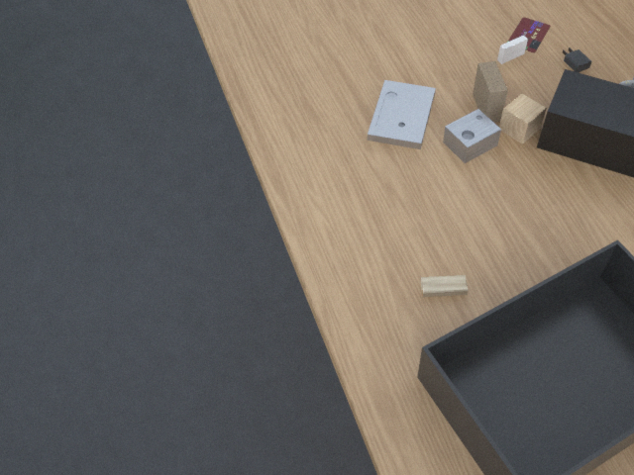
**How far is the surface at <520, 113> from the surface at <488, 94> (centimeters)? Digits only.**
6

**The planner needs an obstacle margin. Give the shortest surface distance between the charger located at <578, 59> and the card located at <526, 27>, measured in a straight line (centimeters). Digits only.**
4

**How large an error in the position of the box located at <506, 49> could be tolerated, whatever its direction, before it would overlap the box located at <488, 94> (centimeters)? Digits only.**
8

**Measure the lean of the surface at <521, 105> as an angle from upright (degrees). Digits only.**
90

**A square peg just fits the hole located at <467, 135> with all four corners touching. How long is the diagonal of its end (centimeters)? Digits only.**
2

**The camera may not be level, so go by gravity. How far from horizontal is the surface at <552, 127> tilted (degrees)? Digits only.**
90

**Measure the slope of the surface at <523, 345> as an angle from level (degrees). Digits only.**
0

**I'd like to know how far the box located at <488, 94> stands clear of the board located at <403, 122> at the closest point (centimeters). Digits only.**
6

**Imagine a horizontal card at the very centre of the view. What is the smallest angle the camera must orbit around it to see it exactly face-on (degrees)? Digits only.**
36

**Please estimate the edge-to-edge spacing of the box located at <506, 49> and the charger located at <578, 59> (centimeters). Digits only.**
6

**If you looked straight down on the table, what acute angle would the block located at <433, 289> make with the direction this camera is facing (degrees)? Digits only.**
88

